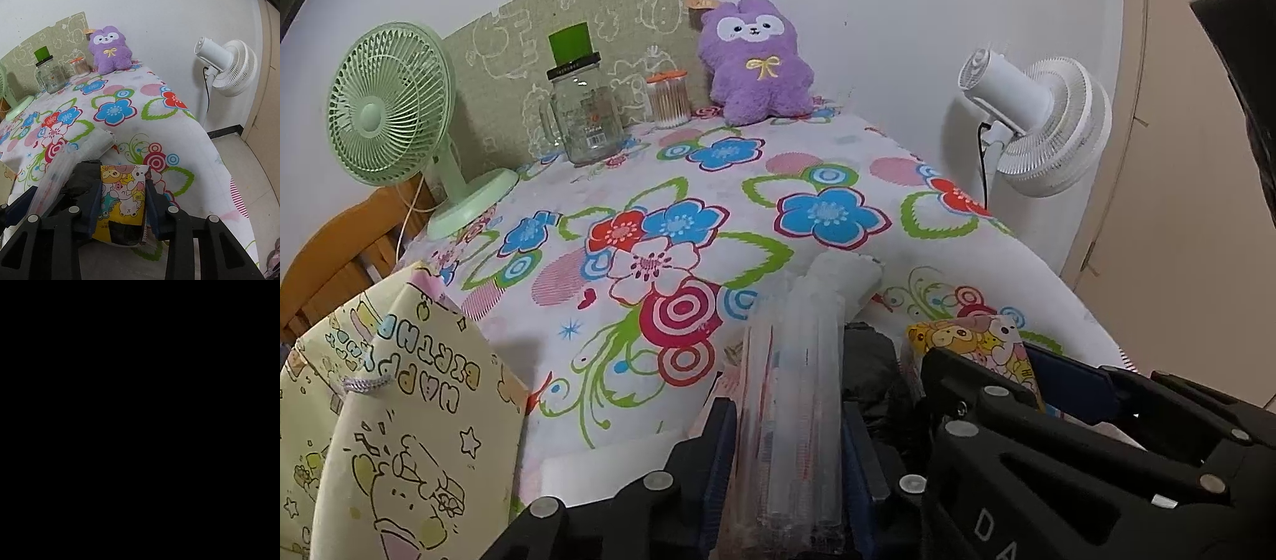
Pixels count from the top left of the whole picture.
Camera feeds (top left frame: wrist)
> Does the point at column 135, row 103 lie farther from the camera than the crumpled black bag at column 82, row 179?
yes
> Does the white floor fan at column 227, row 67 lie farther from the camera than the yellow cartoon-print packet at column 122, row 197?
yes
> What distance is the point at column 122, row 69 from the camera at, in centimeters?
43.3 cm
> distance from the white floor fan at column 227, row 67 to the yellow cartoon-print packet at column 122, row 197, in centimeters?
61.2 cm
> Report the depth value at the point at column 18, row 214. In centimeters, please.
7.6 cm
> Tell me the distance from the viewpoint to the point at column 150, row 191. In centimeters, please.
10.1 cm
